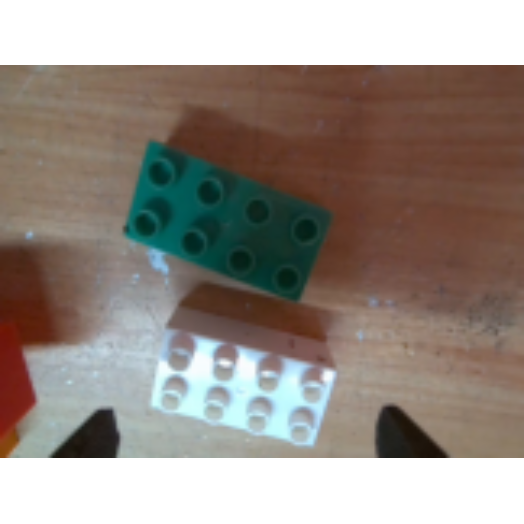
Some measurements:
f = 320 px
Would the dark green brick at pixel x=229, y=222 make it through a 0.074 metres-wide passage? Yes
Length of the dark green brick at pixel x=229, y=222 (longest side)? 0.064 metres
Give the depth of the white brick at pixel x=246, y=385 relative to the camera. 0.119 metres
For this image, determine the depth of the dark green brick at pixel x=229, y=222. 0.106 metres
